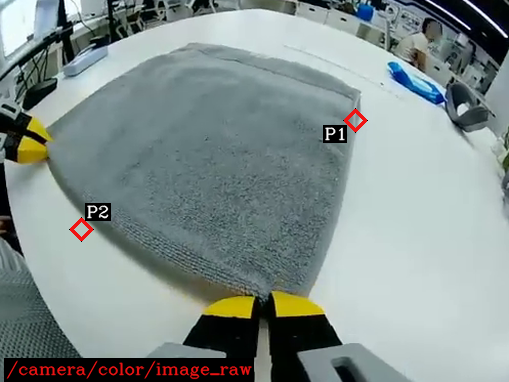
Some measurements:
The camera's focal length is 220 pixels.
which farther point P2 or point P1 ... point P1
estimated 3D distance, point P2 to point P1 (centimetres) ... 30.6
